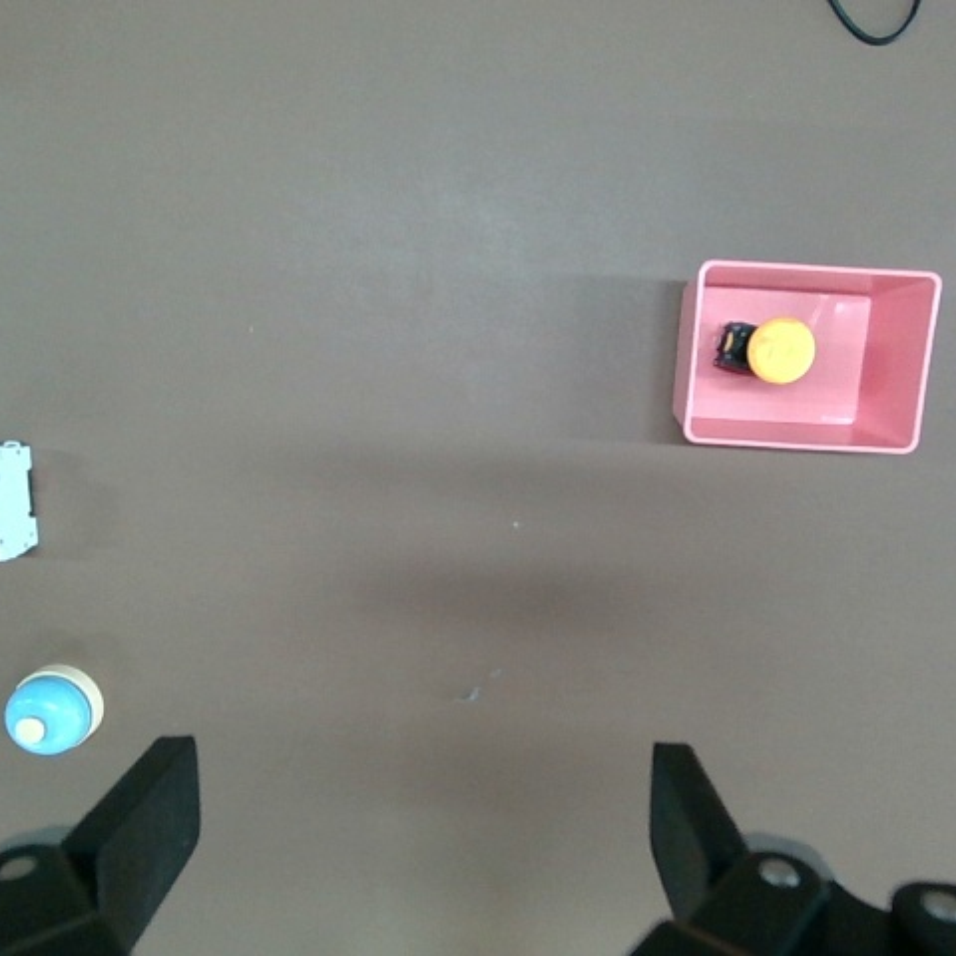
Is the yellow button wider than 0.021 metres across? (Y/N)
Y
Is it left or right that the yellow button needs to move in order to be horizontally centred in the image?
Left
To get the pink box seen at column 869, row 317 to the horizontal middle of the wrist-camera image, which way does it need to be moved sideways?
Left
